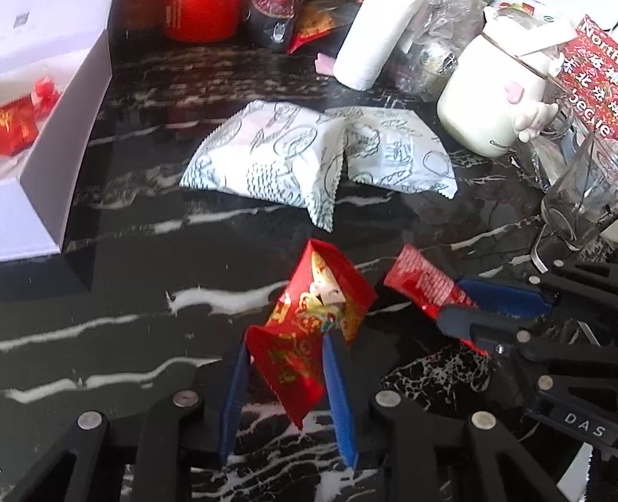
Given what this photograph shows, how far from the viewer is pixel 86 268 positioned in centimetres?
14.7

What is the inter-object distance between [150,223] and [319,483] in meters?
0.167

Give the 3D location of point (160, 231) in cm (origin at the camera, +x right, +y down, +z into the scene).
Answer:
(-8.6, -1.1, 17.2)

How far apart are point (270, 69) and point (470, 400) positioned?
1.164 ft

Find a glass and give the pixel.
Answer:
(584, 193)

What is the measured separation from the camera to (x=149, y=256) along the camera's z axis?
0.162 meters

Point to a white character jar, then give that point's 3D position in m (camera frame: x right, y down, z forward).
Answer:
[490,94], at (0.177, -0.148, 0.245)

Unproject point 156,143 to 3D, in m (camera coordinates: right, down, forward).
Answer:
(-0.113, -0.081, 0.211)

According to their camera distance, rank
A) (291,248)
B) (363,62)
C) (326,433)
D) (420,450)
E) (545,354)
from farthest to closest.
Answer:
(363,62), (291,248), (326,433), (545,354), (420,450)

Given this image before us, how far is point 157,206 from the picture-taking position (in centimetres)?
18.1

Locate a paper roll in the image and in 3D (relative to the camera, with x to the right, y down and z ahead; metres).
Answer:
[376, 37], at (0.072, -0.215, 0.269)

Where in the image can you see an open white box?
(0, 209)

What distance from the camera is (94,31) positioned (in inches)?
8.01

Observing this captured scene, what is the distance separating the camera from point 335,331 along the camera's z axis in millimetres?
117

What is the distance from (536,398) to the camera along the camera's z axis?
3.67 inches

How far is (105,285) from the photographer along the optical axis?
14.6cm

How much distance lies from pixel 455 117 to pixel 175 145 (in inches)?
10.67

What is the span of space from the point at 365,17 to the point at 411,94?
118 mm

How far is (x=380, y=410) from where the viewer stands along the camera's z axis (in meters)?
0.074

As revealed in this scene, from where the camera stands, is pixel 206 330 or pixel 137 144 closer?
pixel 206 330
